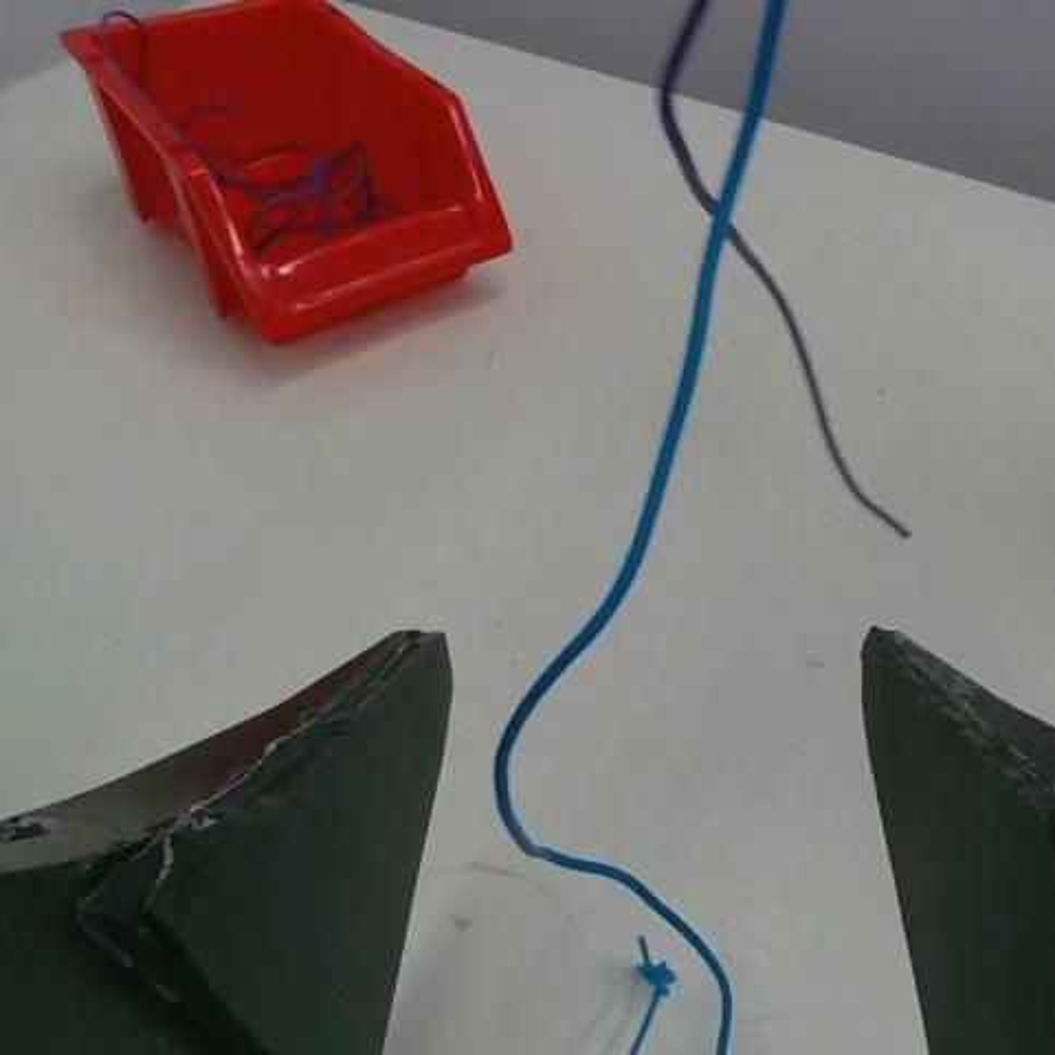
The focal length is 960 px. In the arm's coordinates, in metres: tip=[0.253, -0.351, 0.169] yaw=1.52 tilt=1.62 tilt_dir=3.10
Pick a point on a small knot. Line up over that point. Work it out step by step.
Small knot: at (651, 968)
Where the gripper would land: (603, 975)
Offset right in the image: about 0.013 m
Offset up in the image: about 0.003 m
Image right, in the arm's axes = (cos(yaw), sin(yaw)) = (cos(1.52), sin(1.52)) = (0.051, 0.999)
Image up, in the arm's axes = (-sin(yaw), cos(yaw)) = (-0.999, 0.051)
Move = offset right * image right + offset up * image up = 0.013 * (0.051, 0.999) + 0.003 * (-0.999, 0.051) = (-0.002, 0.013) m
Goal = tip + move = (0.253, -0.351) + (-0.002, 0.013) = (0.251, -0.338) m
Length of the move = sqrt((-0.002)^2 + 0.013^2) = 0.013 m
Lined up before moving (within 0.02 m)? 0.013 < 0.02, so yes
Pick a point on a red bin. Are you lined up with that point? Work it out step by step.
Red bin: at (238, 78)
Where the gripper would land: (603, 975)
Offset right in the image: about -0.200 m
Offset up in the image: about 0.385 m
Image right, in the arm's axes = (cos(yaw), sin(yaw)) = (cos(1.52), sin(1.52)) = (0.051, 0.999)
Image up, in the arm's axes = (-sin(yaw), cos(yaw)) = (-0.999, 0.051)
Move = offset right * image right + offset up * image up = -0.200 * (0.051, 0.999) + 0.385 * (-0.999, 0.051) = (-0.395, -0.180) m
Goal = tip + move = (0.253, -0.351) + (-0.395, -0.180) = (-0.142, -0.531) m
Length of the move = sqrt((-0.395)^2 + (-0.180)^2) = 0.434 m
Lined up (within 0.02 m)? 0.434 >= 0.02, so no
